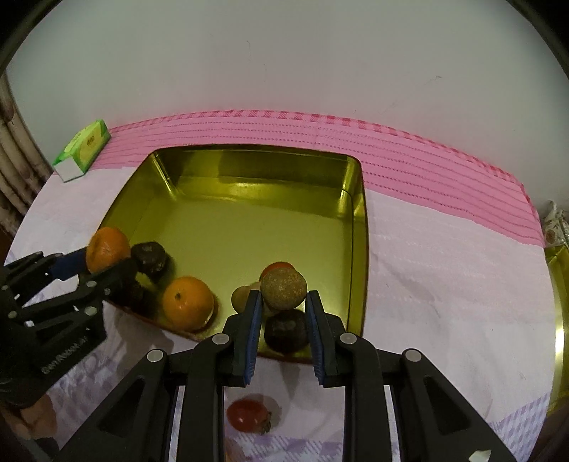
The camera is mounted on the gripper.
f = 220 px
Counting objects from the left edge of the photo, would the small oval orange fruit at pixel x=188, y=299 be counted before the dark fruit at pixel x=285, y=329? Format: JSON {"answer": "yes"}
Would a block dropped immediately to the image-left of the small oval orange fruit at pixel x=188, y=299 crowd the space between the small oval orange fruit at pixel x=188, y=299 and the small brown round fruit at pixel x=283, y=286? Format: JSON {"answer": "no"}
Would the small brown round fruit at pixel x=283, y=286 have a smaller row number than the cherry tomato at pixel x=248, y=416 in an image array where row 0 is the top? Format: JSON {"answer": "yes"}
